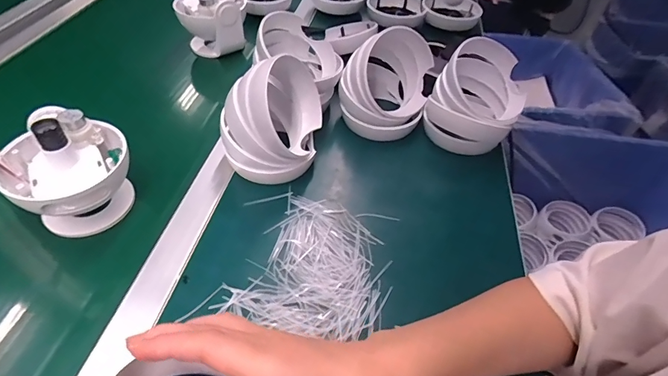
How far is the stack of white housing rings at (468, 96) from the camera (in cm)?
53.4
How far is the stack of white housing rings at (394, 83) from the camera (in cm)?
54.7
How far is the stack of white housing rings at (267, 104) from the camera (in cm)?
47.4
